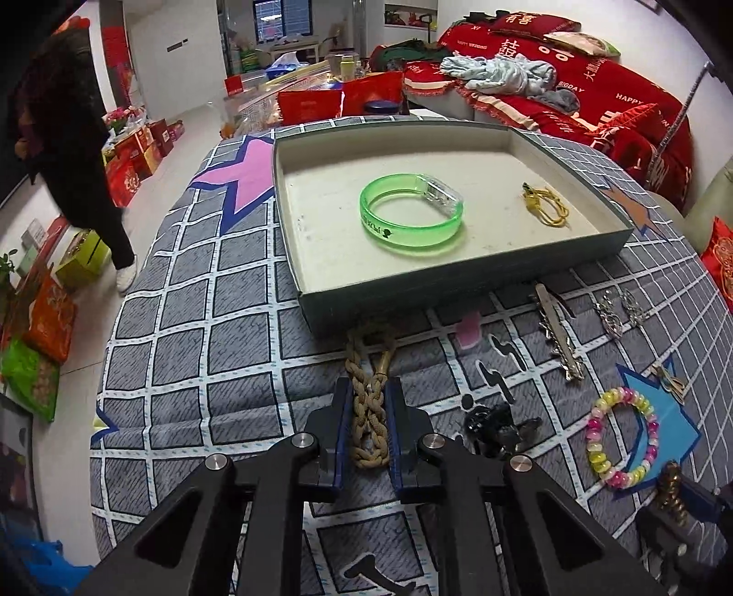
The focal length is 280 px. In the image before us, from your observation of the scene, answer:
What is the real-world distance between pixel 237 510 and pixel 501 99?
5.324ft

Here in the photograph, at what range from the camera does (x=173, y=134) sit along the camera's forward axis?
194.6 centimetres

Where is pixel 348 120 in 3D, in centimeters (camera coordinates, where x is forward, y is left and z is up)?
(33.3, 3.0, 27.5)

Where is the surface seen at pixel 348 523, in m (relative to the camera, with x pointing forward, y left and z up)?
(0.095, 0.009, -0.088)

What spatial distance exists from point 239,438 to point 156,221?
1.636 meters

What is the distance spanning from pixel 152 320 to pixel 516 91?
1661 millimetres

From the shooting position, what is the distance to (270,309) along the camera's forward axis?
15.6cm

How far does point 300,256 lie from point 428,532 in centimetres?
17.0

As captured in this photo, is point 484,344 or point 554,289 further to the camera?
point 554,289

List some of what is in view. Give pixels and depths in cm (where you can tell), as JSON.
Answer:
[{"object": "grey checked cloth", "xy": [193, 321], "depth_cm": 15.1}, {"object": "shallow green box", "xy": [293, 256]}, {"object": "tan braided rope bracelet", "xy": [369, 413]}]

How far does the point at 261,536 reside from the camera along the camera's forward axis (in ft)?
0.140

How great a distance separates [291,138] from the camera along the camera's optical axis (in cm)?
23.1

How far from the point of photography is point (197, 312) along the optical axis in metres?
0.154

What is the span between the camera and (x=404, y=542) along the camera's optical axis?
3.52 inches

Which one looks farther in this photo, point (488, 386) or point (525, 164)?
point (525, 164)

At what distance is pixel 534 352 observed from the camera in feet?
0.456

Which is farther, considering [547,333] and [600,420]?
[547,333]

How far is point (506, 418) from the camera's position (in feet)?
0.344
